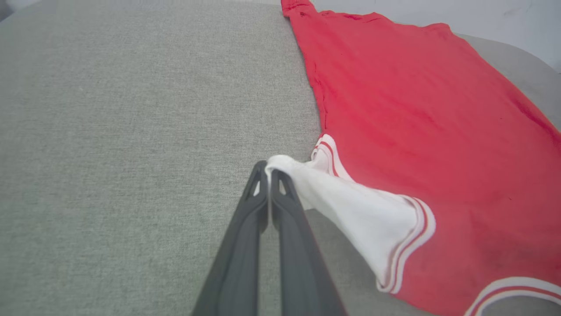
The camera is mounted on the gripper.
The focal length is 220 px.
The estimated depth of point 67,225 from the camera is 142 millimeters.
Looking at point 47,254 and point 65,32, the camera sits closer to point 47,254.
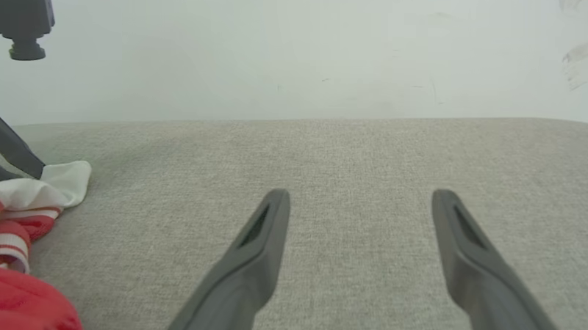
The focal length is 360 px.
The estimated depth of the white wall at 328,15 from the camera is 497 millimeters.
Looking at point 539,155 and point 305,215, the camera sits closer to point 305,215.
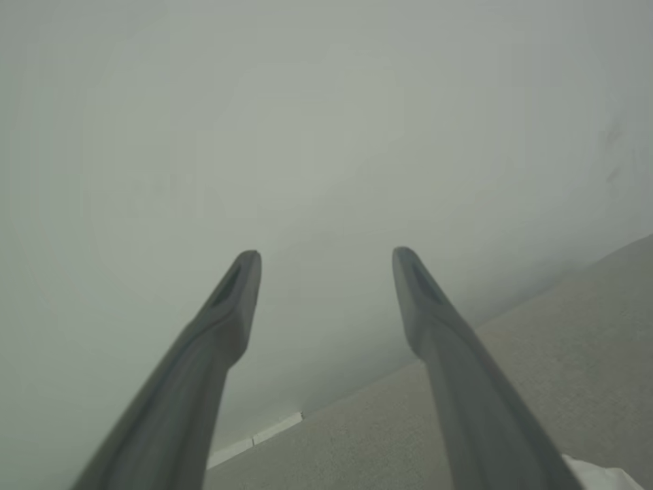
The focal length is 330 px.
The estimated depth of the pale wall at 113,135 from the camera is 341 millimeters.
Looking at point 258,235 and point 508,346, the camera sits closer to point 508,346.
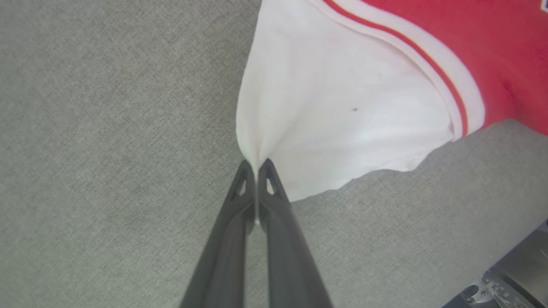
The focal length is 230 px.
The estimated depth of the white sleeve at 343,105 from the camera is 131 millimeters.
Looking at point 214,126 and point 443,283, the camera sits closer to point 214,126.
